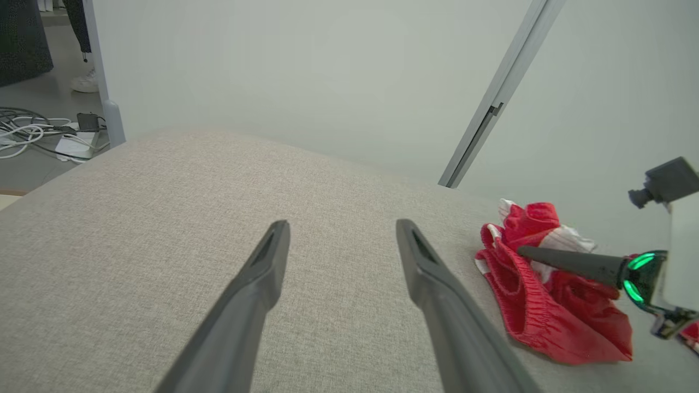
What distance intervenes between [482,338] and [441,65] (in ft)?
2.310

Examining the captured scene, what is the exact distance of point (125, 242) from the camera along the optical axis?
8.93 inches

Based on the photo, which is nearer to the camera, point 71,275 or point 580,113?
point 71,275

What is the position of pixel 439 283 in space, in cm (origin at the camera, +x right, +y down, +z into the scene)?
(2.5, 2.1, 7.2)

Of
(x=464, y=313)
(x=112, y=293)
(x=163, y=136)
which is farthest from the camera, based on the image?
(x=163, y=136)

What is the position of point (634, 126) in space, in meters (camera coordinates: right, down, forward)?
(0.754, -0.213, 0.667)

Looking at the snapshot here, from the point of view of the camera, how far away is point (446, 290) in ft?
0.230

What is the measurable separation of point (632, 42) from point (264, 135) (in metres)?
0.923

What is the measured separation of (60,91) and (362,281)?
6.071 ft

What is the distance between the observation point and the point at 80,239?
21.9cm

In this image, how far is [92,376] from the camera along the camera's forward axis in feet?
0.498

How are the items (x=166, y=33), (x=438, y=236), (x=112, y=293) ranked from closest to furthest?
(x=112, y=293), (x=438, y=236), (x=166, y=33)

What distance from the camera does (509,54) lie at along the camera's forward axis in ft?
1.995

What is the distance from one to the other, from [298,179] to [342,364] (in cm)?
24.6

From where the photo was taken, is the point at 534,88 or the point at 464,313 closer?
the point at 464,313

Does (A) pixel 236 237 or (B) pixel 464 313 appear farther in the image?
(A) pixel 236 237

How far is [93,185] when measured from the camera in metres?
0.278

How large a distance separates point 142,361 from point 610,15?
0.960m

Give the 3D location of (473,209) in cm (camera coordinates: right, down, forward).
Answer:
(20.3, 0.3, 43.4)

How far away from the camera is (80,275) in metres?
0.195

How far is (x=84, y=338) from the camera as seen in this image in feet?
0.542

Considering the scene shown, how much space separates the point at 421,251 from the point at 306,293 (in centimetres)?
16.3

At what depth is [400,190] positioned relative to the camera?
1.387ft
